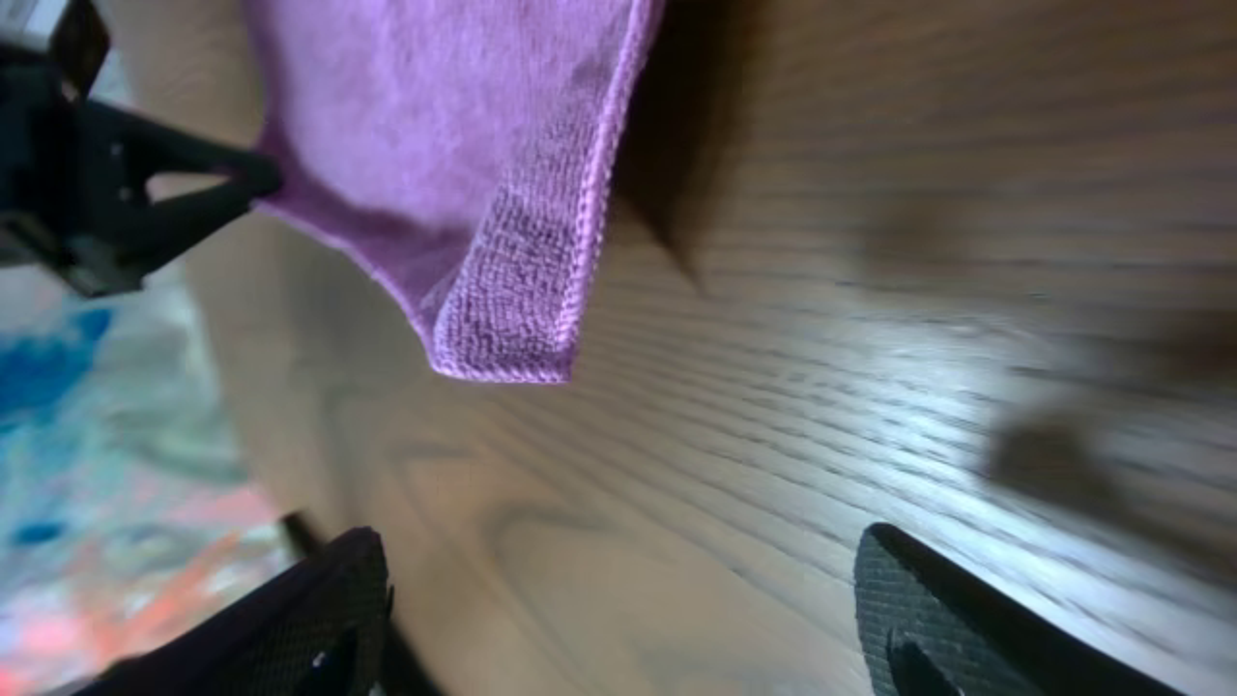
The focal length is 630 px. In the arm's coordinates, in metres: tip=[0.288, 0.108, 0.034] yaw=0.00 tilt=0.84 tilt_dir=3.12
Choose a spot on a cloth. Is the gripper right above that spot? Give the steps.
Cloth: at (449, 99)
Going straight down, the gripper lands at: (798, 455)
Error right in the image ≈ -0.127 m
Error up in the image ≈ 0.062 m
Image right, in the arm's axes = (cos(yaw), sin(yaw)) = (cos(0.00), sin(0.00)) = (1.000, 0.000)
Image up, in the arm's axes = (-sin(yaw), cos(yaw)) = (0.000, 1.000)
Move = error right * image right + error up * image up = -0.127 * (1.000, 0.000) + 0.062 * (0.000, 1.000) = (-0.127, 0.062) m
Goal = tip + move = (0.288, 0.108) + (-0.127, 0.062) = (0.161, 0.170) m
Distance to move = sqrt((-0.127)^2 + 0.062^2) = 0.141 m
Lined up (within 0.02 m)? 0.141 >= 0.02, so no
